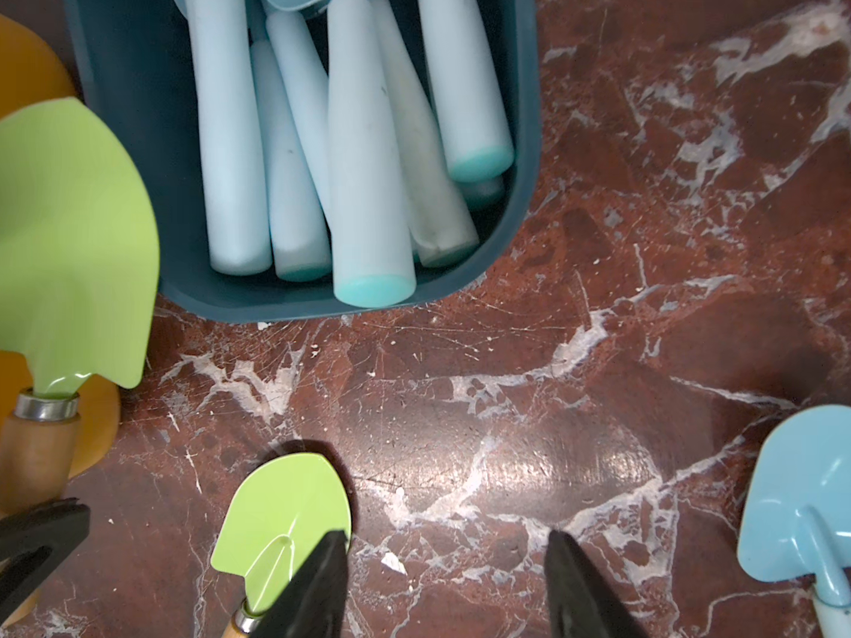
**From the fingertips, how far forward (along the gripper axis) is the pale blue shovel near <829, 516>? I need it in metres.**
about 0.069 m

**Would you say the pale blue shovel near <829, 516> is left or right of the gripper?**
right

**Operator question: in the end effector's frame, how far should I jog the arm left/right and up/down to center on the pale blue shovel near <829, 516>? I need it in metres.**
0.180 m right, 0.075 m down

